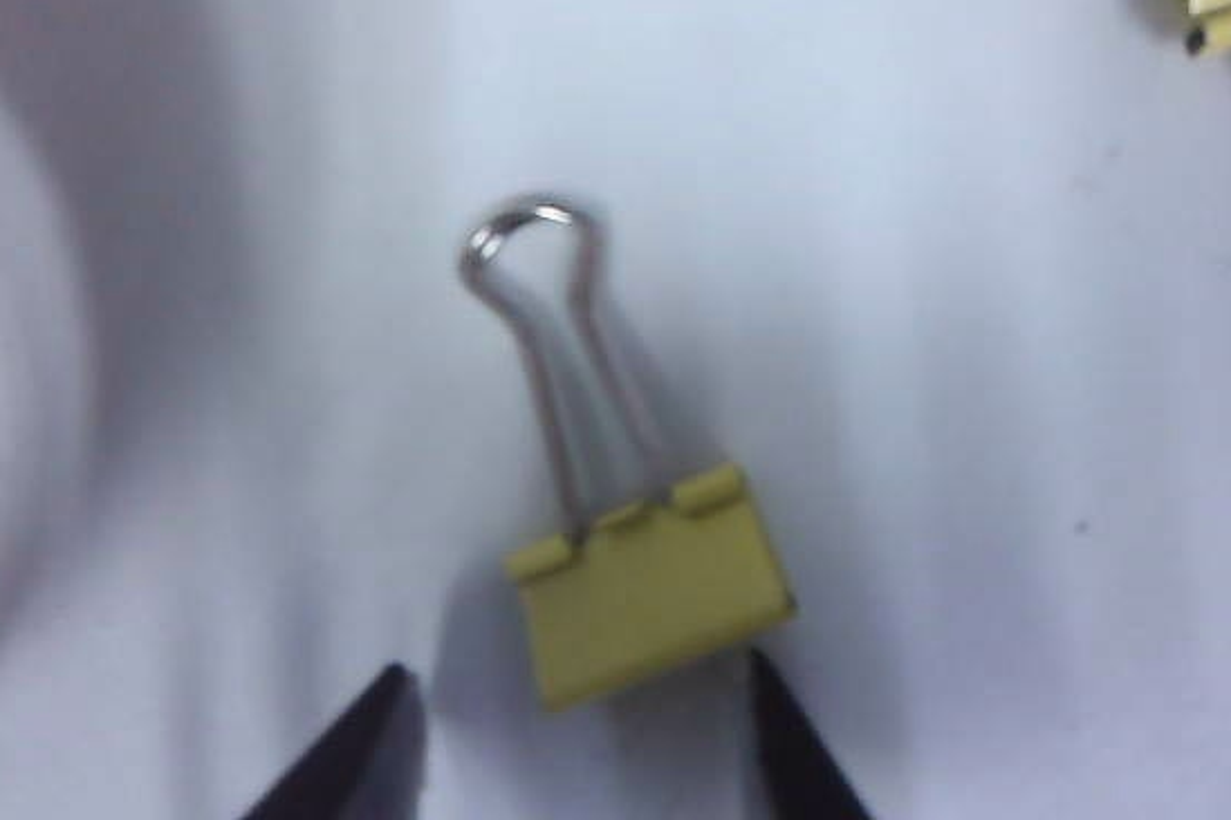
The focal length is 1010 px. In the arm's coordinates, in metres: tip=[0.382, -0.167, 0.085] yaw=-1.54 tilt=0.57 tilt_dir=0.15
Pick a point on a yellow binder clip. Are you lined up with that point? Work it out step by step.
Yellow binder clip: pixel (658, 583)
Where the gripper would land: (581, 692)
Gap right in the picture ≈ 0.007 m
Gap up in the picture ≈ 0.010 m
Picture right, in the arm's axes = (cos(yaw), sin(yaw)) = (cos(-1.54), sin(-1.54)) = (0.031, -1.000)
Picture up, in the arm's axes = (-sin(yaw), cos(yaw)) = (1.000, 0.031)
Move = gap right · picture right + gap up · picture up = 0.007 · (0.031, -1.000) + 0.010 · (1.000, 0.031) = (0.010, -0.007) m
New position = tip + move = (0.382, -0.167) + (0.010, -0.007) = (0.392, -0.174) m
Distance to move = √(0.010² + (-0.007)²) = 0.012 m
Lined up (within 0.02 m)? 0.012 < 0.02, so yes
